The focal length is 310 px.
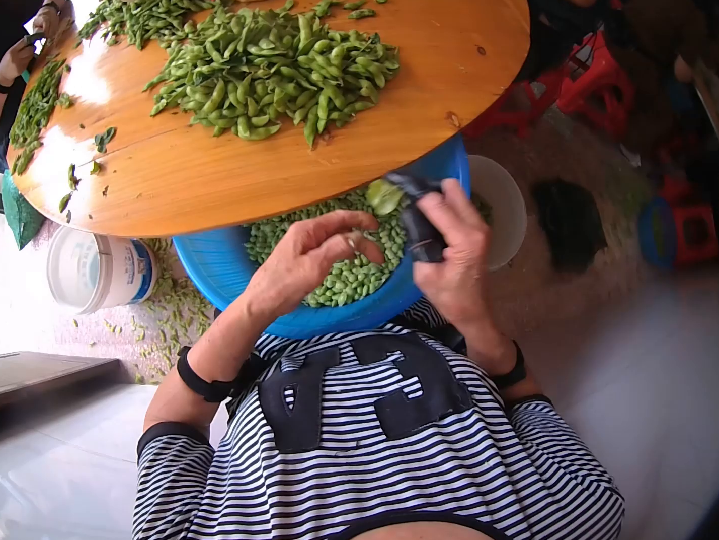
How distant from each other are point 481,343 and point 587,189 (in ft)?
4.191

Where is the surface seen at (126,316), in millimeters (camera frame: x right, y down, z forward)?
(-898, 200, 946)

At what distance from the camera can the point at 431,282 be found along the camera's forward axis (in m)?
0.251

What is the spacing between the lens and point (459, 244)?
0.236 metres

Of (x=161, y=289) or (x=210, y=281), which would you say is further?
(x=161, y=289)

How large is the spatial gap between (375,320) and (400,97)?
26.1cm

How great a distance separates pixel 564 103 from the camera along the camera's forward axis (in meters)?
1.040

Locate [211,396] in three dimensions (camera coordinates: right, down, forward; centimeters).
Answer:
(-16.3, 14.8, 30.2)

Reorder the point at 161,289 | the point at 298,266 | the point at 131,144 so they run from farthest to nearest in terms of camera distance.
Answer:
the point at 161,289 > the point at 131,144 > the point at 298,266

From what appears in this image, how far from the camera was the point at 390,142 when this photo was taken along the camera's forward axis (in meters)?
0.315

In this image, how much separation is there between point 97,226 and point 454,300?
1.394ft

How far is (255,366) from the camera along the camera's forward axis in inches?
14.76

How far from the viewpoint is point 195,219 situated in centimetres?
30.3

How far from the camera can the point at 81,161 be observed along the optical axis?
28.5cm

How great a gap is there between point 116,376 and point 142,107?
1.129m

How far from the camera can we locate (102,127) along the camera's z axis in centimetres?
28.9

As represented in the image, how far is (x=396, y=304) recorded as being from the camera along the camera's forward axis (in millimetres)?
358

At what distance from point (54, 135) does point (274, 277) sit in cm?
47.6

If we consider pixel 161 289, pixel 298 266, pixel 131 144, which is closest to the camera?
pixel 298 266

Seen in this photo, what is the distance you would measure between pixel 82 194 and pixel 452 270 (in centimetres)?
46.4

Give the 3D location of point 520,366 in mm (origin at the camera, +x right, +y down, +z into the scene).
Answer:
(189, 112, 312)

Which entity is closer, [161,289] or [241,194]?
[241,194]
